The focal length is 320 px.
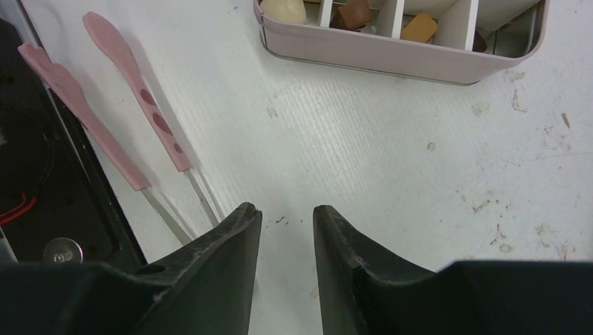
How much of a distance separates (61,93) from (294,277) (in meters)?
0.225

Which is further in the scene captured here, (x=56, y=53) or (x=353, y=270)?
(x=56, y=53)

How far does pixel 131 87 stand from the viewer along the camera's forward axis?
0.243 metres

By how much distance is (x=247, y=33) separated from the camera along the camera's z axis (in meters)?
0.250

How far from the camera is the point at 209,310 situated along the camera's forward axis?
0.065m

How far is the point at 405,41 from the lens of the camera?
7.58 inches

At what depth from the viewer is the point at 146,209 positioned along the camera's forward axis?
24.7 cm

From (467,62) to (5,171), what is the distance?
310 mm

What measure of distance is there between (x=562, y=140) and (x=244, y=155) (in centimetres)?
25.1

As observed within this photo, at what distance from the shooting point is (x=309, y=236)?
250 mm

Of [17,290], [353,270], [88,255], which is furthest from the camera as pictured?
[88,255]

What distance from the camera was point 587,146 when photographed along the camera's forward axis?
0.840 ft

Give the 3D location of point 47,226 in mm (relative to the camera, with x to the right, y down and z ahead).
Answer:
(-188, 45, 237)

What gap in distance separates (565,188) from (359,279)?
27.7 cm

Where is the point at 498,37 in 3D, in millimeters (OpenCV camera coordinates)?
(140, -91, 225)

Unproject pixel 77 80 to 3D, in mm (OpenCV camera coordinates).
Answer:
(-171, -68, 247)

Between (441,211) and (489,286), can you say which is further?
(441,211)

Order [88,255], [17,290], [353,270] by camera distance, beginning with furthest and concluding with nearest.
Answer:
1. [88,255]
2. [353,270]
3. [17,290]

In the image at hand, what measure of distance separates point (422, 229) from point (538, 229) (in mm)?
93

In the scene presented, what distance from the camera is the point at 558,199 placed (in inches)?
10.05

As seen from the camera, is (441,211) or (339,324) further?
(441,211)

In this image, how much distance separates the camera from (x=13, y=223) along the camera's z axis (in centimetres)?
23.7

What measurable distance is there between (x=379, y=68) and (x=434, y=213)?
119 millimetres
